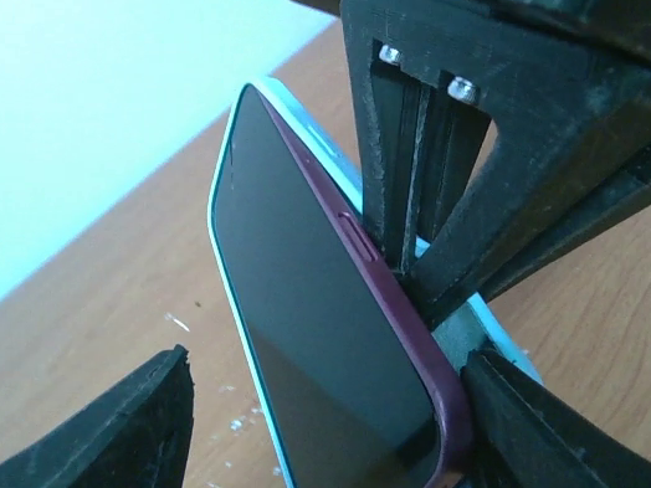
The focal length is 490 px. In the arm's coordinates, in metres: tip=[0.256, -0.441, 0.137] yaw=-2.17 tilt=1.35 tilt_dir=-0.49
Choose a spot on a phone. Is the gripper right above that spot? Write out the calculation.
Phone: pixel (363, 397)
Where the gripper would land: (361, 420)
Offset right in the picture ≈ 0.001 m
Offset up in the picture ≈ 0.004 m
Picture right, in the arm's axes = (cos(yaw), sin(yaw)) = (cos(-2.17), sin(-2.17)) = (-0.564, -0.826)
Picture up, in the arm's axes = (-sin(yaw), cos(yaw)) = (0.826, -0.564)
Move = offset right * picture right + offset up * picture up = 0.001 * (-0.564, -0.826) + 0.004 * (0.826, -0.564) = (0.003, -0.003) m
Target = tip + move = (0.256, -0.441) + (0.003, -0.003) = (0.259, -0.444) m
Length of the move = sqrt(0.003^2 + (-0.003)^2) = 0.004 m
Lined up (within 0.02 m)? 0.004 < 0.02, so yes
